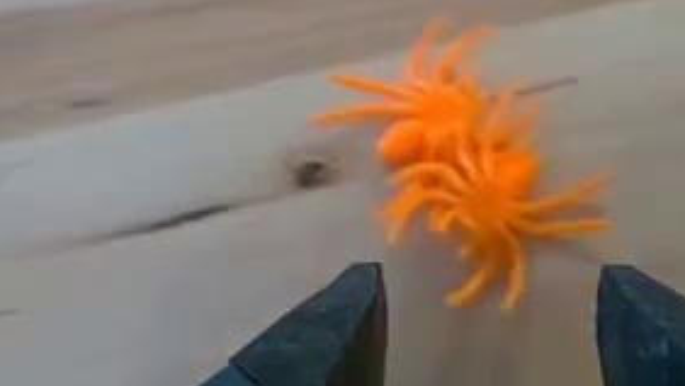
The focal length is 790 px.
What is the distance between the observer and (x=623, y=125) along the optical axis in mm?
124

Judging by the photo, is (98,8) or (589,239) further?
(98,8)

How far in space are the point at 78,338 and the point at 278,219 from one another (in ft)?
0.119

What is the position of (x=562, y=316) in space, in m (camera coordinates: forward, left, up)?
(0.119, -0.034, -0.019)

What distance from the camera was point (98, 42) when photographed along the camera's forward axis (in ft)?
0.461

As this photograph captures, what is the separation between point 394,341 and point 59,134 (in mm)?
66

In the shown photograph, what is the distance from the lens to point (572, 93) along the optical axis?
0.414 ft

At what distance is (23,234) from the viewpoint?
0.135 metres

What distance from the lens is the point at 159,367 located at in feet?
0.415

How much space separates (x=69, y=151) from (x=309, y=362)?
78mm

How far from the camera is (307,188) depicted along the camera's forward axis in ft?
0.424

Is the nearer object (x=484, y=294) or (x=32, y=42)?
(x=484, y=294)

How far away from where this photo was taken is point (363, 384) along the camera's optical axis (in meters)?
0.086

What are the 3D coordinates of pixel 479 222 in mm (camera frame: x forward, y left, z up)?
(121, -22, -4)

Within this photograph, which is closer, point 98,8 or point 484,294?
point 484,294

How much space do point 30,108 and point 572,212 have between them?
3.64 inches

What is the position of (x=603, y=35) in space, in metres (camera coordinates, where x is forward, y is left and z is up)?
(0.128, -0.044, 0.027)

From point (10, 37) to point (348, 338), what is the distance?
0.095 meters

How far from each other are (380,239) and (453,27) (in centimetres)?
3.8

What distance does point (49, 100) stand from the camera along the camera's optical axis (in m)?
0.139

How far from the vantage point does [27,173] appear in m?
0.137
